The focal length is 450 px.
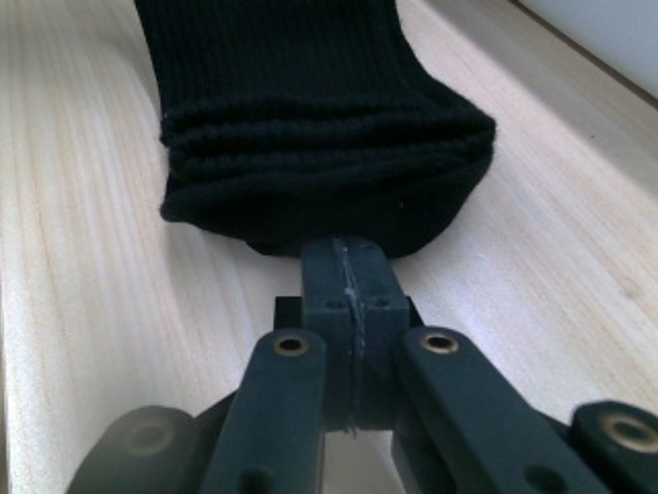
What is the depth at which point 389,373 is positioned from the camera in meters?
0.07

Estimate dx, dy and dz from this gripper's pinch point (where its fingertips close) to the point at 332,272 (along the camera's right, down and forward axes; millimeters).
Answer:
(0, -2, -29)

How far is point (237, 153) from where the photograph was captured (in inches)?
4.56

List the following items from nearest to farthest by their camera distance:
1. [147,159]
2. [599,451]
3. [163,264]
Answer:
[599,451] < [163,264] < [147,159]

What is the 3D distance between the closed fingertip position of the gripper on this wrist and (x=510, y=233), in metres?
0.05

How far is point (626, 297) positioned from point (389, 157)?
2.76 inches

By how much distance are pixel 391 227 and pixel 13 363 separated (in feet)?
0.33

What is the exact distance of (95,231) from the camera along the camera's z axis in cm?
12.8

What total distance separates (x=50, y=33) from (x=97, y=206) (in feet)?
0.34

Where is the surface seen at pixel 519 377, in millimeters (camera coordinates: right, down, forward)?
(43, 30, 105)

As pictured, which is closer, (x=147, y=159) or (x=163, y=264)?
(x=163, y=264)

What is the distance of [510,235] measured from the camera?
0.410 ft

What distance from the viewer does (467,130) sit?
10.5 cm

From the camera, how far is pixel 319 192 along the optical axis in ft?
0.31

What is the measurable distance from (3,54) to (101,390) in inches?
6.23

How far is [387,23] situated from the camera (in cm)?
13.2

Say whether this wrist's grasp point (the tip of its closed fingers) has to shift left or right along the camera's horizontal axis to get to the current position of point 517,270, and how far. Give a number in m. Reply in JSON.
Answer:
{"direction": "right", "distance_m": 0.048}

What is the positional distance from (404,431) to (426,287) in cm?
5.0

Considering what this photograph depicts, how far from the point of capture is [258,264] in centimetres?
12.1

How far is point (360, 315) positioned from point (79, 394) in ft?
0.25

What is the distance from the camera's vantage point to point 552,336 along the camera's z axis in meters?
0.11

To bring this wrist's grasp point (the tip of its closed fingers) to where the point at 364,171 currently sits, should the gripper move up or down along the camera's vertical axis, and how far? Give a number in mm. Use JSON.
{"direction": "up", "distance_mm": 22}

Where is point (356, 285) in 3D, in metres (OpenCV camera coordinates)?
(0.005, 0.007, 0.080)

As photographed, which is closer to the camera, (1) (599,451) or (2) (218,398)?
(1) (599,451)

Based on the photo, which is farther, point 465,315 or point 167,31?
point 167,31

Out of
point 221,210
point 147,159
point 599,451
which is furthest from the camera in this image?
point 147,159

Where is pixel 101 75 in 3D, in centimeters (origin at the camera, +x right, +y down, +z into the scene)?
(-8.8, -6.7, 16.7)
